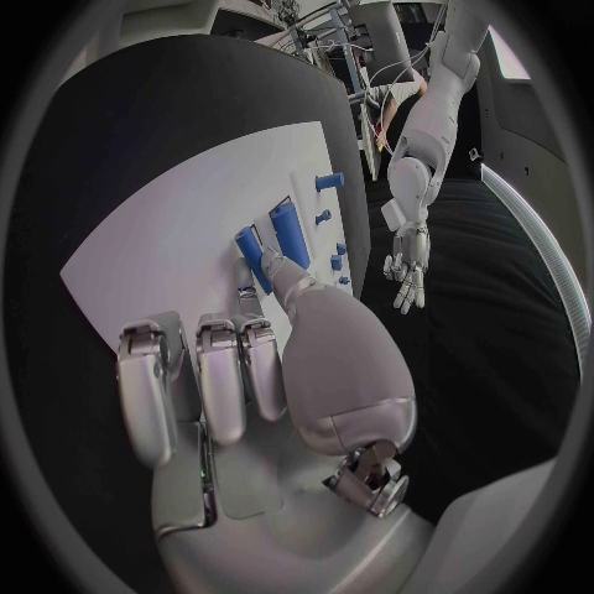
Of pixel [420, 353] and pixel [147, 307], the camera is farther from pixel [420, 353].
By my estimate, pixel [250, 206] is 148 mm from the camera.
Pixel [317, 130] lies at roughly 246 mm from the camera.
The depth gap between pixel [210, 214] and the farther pixel [392, 178] is 158 mm.
